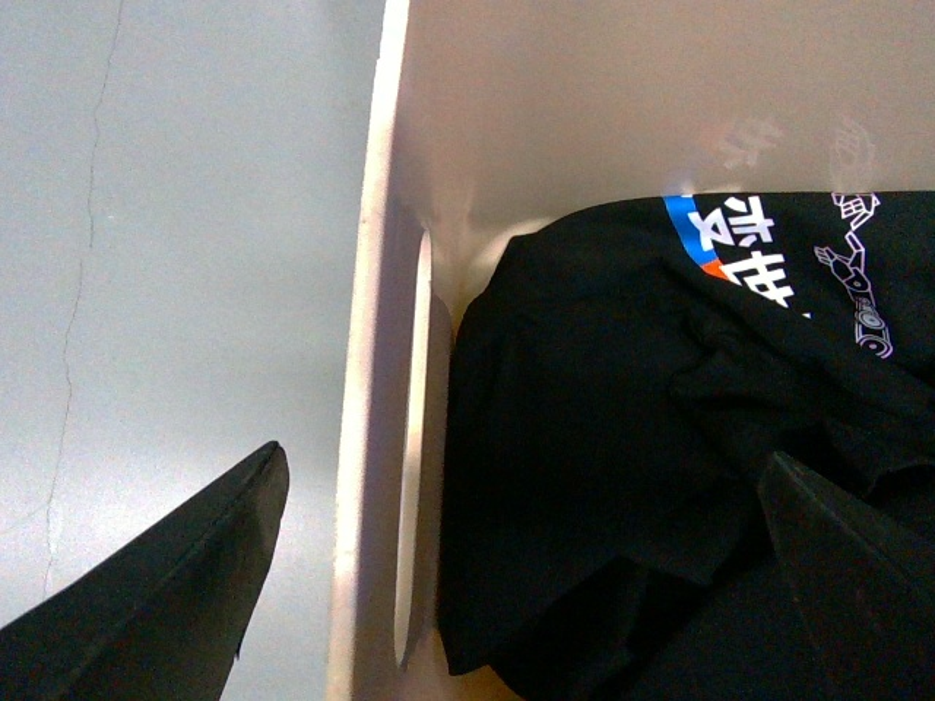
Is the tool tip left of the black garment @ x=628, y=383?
yes
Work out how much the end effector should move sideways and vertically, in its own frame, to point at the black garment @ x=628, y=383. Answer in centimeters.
Move the gripper 6 cm right and 6 cm down.
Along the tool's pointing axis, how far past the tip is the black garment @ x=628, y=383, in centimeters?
The black garment @ x=628, y=383: 13 cm.
